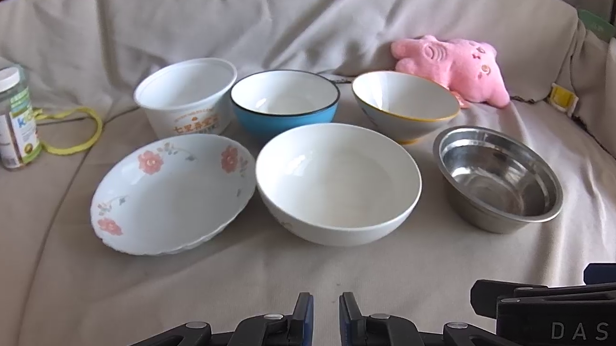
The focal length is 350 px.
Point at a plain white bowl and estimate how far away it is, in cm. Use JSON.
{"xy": [337, 183], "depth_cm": 40.2}
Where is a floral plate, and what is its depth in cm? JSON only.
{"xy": [169, 196], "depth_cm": 38.1}
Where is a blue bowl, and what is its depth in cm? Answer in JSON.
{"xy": [271, 103], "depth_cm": 48.0}
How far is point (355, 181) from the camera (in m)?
0.398
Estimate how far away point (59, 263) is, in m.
0.317
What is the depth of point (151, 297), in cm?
29.4
